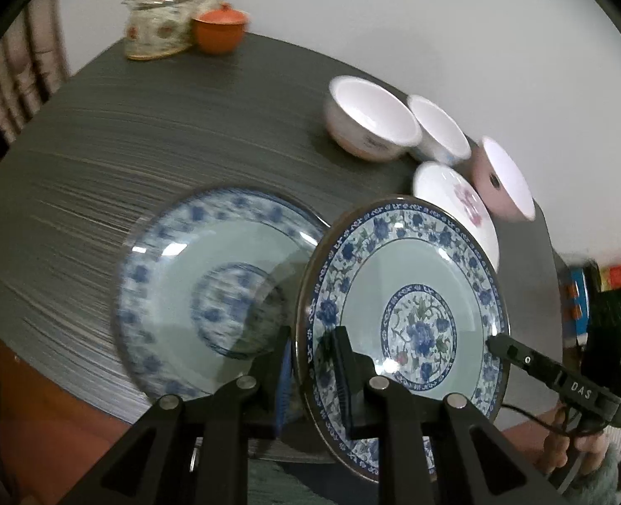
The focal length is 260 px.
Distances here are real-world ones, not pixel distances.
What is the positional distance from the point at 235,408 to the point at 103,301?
17.1 centimetres

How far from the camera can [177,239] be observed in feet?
0.59

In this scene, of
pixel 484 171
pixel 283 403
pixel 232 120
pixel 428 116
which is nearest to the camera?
pixel 283 403

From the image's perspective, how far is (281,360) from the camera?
0.09 meters

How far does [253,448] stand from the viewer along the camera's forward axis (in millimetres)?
155

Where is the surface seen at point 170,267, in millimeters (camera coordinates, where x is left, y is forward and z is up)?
(105, 173, -10)

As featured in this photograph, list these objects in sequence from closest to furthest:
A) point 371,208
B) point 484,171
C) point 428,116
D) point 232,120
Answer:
1. point 371,208
2. point 232,120
3. point 484,171
4. point 428,116

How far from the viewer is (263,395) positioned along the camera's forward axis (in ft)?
0.24

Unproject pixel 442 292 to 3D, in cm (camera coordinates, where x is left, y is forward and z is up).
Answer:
(-10.1, 17.7, -3.0)

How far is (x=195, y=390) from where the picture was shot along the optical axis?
15.1cm

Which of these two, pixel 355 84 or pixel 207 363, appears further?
pixel 355 84

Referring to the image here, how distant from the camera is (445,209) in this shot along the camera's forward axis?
316 millimetres

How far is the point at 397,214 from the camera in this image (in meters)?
0.17

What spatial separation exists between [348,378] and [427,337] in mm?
108

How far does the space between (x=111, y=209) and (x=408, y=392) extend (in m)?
0.25

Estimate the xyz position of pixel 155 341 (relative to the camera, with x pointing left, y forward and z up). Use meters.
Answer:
(0.112, 0.152, -0.063)

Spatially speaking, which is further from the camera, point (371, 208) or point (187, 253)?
point (187, 253)

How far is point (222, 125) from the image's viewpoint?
0.818 ft

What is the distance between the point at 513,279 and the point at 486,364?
0.29 meters

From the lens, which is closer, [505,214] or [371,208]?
[371,208]

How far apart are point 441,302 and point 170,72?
0.43 m

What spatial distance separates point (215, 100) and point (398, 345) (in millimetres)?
319

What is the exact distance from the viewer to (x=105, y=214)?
0.17 metres
